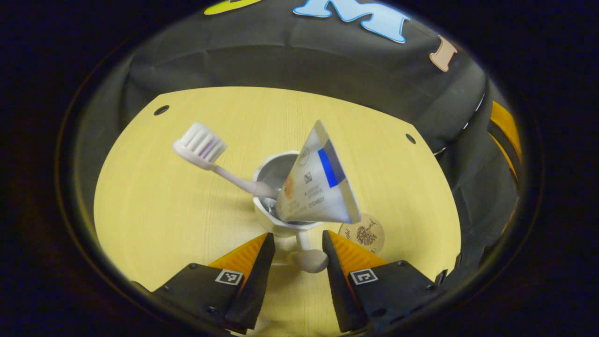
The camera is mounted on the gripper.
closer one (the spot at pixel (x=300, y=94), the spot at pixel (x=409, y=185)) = spot at pixel (x=409, y=185)
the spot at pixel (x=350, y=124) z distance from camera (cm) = 38.0
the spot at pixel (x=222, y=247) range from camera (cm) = 15.8
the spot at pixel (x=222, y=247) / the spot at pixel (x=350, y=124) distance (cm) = 42.4
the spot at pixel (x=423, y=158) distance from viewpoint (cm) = 40.4
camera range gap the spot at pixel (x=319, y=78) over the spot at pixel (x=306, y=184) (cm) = 34.5
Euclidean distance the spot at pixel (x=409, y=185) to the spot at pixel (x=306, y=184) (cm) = 36.6
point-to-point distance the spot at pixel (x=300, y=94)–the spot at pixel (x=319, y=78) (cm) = 10.7
